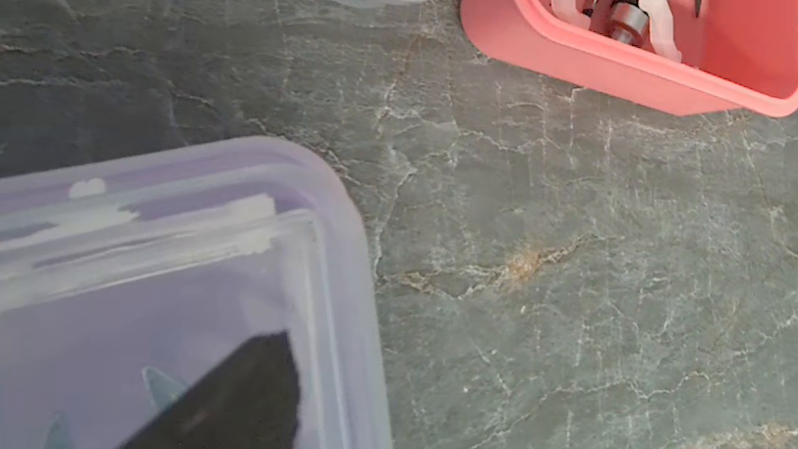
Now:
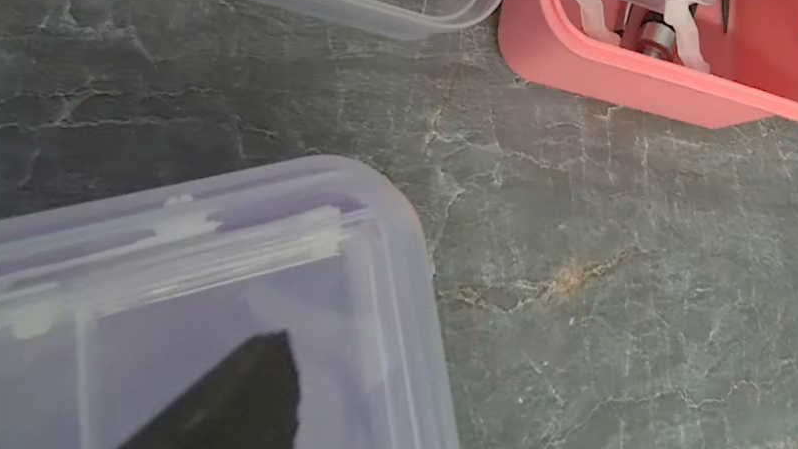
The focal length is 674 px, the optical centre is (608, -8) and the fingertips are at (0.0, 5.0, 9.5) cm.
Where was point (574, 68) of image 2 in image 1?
[540, 48]
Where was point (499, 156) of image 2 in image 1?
[455, 135]
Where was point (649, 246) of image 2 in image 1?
[607, 233]
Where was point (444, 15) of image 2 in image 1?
out of view
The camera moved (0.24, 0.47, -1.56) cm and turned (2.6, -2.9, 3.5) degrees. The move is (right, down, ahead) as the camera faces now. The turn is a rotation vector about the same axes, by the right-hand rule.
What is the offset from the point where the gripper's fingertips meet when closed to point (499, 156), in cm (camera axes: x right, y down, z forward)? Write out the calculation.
In image 1: (455, 135)
Lens distortion: small, but non-square pixels can throw off triangulation
Depth ≈ 30.1 cm
Right of the camera ≈ -4.9 cm
Down from the camera ≈ 6.9 cm
From the fingertips = (right, down, depth) - fingertips = (-4.9, 6.9, 30.1) - (0.0, 5.0, 9.5) = (-4.9, 1.9, 20.6) cm
Is that point where the fingertips would close? no
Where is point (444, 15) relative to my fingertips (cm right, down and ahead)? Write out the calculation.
In image 1: out of view, so can't triangulate
Depth ≈ 30.7 cm
Right of the camera = (x - centre x) · depth / focal length = (444 - 608) · 30.7 / 674 = -7.5 cm
Down from the camera = (y - centre y) · depth / focal length = (15 - (-8)) · 30.7 / 674 = 1.0 cm
From the fingertips = (right, down, depth) - fingertips = (-7.5, 1.0, 30.7) - (0.0, 5.0, 9.5) = (-7.5, -4.0, 21.2) cm
Is that point where the fingertips would close? no
